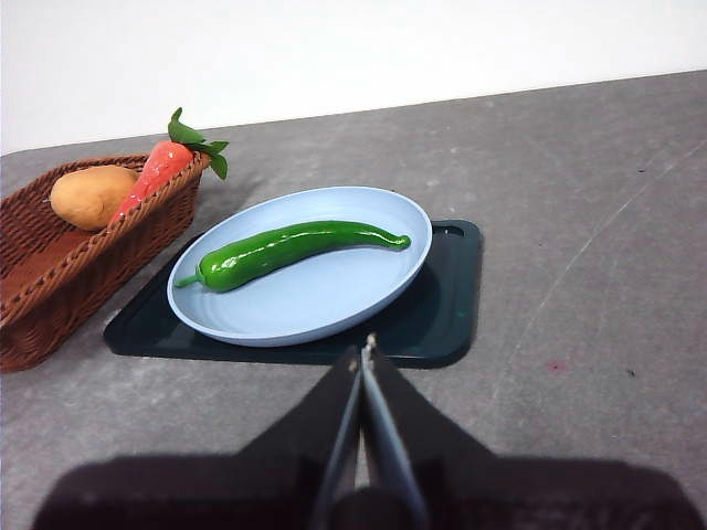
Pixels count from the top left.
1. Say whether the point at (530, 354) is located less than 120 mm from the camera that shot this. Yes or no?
no
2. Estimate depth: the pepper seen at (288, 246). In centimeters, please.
~38.4 cm
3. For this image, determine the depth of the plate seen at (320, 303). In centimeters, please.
~35.0 cm
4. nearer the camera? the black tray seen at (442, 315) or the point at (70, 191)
the black tray seen at (442, 315)
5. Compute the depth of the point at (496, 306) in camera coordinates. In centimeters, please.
~32.4 cm
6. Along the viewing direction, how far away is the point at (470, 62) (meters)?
~0.673 m
